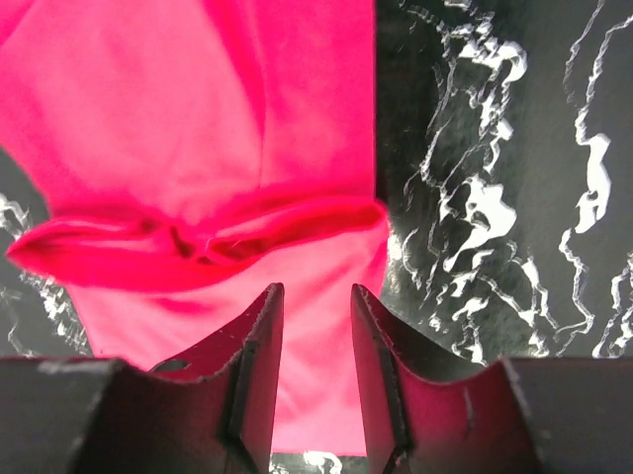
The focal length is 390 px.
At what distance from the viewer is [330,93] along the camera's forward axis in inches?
7.54

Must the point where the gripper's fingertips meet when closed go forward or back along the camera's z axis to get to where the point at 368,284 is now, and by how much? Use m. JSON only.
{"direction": "forward", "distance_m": 0.069}

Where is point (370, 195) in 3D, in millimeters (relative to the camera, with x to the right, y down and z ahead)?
(28, -26, 214)

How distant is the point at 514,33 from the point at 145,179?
202mm

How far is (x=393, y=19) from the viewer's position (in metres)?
0.181

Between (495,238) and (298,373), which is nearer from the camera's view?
(495,238)

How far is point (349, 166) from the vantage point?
20.6 cm

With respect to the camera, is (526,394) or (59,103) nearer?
(526,394)

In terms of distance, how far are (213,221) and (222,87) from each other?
0.239ft

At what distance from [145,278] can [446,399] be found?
0.211 metres

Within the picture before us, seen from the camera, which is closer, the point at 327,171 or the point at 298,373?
the point at 327,171

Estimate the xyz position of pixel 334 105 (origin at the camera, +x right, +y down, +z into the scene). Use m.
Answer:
(0.007, -0.068, 0.194)

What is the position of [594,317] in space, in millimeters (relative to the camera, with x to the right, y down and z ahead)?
(168, 47, 234)

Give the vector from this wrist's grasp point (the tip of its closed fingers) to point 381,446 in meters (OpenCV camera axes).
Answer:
(0.014, 0.022, -0.072)

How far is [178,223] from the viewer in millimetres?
223

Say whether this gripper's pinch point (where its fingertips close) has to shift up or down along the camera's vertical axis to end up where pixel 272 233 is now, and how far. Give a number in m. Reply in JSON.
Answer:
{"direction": "up", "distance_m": 0.024}

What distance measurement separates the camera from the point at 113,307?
27.1 centimetres

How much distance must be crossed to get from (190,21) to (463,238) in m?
0.181

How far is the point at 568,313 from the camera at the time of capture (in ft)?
0.773

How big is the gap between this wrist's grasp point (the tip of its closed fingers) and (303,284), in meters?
0.075

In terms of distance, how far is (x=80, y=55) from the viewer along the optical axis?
0.194 metres

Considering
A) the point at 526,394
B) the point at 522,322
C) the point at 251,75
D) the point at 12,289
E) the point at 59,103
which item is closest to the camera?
the point at 526,394

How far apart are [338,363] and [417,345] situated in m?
0.161

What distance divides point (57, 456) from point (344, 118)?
188 millimetres

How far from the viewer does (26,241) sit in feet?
0.726

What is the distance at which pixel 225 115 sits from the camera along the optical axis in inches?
7.80

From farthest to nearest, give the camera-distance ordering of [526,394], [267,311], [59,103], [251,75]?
[59,103] > [251,75] > [267,311] > [526,394]
